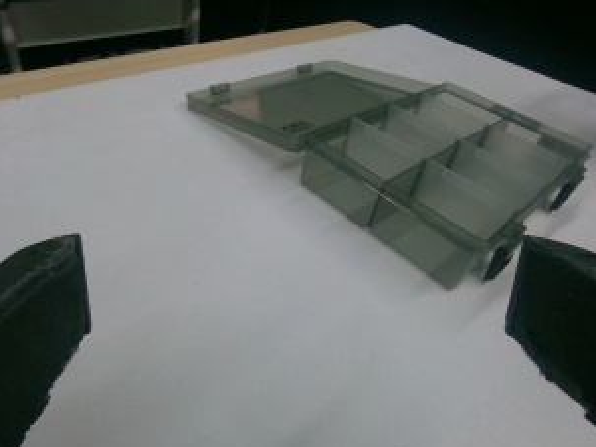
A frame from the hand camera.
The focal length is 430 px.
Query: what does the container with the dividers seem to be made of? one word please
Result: plastic
Query: Where along the depth axis is the point at column 165, row 115, counting from the camera? [cm] Roughly is fine.
Result: 36
Query: How far off is the box @ column 422, row 163 from whoever took this picture? [cm] Roughly is fine.
Result: 29
Query: When you look at this picture and think about how far things are from the camera, which would you say is nearer, the point at column 157, row 402 or the point at column 472, row 184?
Result: point at column 157, row 402
Query: Need depth of the point at column 98, row 188 from the camera. [cm] Roughly is fine.
Result: 27
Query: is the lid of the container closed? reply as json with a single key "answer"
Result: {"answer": "no"}
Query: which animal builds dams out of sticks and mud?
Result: a beaver
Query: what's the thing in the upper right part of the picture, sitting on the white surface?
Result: it's an open, see-through grey organizer box with several compartments.
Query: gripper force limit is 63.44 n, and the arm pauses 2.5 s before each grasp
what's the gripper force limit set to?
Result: 63.44 n
